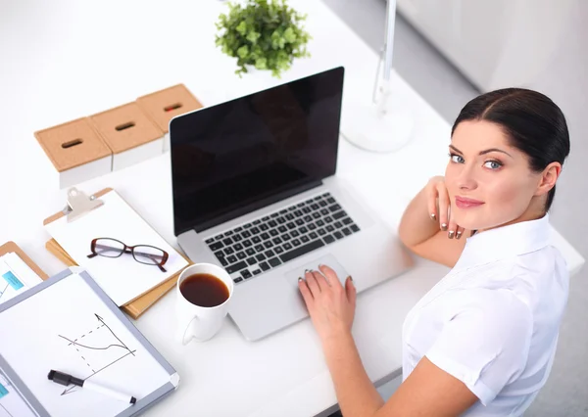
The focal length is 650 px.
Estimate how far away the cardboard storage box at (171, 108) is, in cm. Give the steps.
Edge pixels: (138, 97), (168, 149)
True size across the line of sight ≈ 13.7 cm
Size in the image = √((168 - 138)² + (149 - 97)²) = 60 px
Distance = focal length · true size / size in the image = 650 · 13.7 / 60 = 148.4 cm
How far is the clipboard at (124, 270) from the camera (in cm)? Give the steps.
Edge pixels: (67, 194), (174, 285)
True size across the line of sight ≈ 26.0 cm
Size in the image = √((174 - 67)² + (285 - 194)²) = 140 px
Distance = focal length · true size / size in the image = 650 · 26.0 / 140 = 120.7 cm
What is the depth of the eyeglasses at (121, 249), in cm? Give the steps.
Edge pixels: (90, 246), (167, 260)
True size across the line of sight ≈ 14.8 cm
Size in the image = √((167 - 90)² + (260 - 246)²) = 78 px
Distance = focal length · true size / size in the image = 650 · 14.8 / 78 = 123.3 cm
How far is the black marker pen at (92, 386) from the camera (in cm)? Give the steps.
Edge pixels: (48, 374), (136, 401)
True size across the line of sight ≈ 14.7 cm
Size in the image = √((136 - 48)² + (401 - 374)²) = 92 px
Distance = focal length · true size / size in the image = 650 · 14.7 / 92 = 103.9 cm
